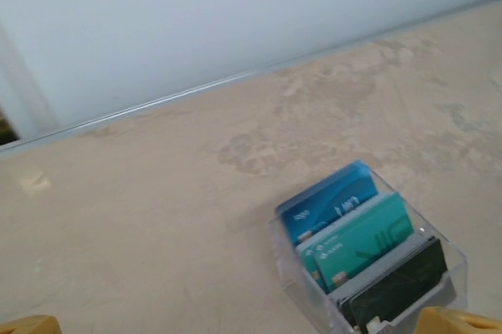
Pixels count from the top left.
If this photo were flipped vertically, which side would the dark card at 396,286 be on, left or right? right
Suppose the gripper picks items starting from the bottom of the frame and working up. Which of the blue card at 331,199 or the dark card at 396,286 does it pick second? the blue card
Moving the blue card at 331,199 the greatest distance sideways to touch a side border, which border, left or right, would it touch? left
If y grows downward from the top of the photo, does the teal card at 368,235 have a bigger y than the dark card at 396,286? no
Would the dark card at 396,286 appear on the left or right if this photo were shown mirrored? left
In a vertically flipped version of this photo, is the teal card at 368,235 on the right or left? right
